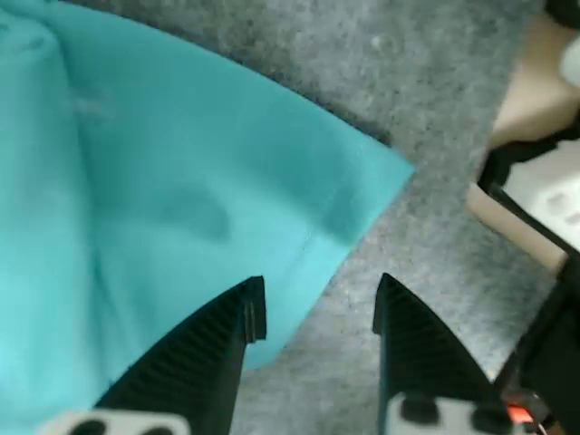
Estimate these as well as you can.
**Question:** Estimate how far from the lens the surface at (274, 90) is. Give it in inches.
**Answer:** 3.6 inches

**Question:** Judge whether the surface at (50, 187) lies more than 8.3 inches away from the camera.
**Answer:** no

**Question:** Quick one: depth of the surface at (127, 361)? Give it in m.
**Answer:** 0.178 metres

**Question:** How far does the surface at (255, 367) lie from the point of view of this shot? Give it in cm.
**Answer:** 19.3 centimetres

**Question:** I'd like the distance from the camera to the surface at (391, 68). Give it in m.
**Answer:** 0.090 metres

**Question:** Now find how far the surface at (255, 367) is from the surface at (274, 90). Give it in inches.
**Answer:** 5.6 inches

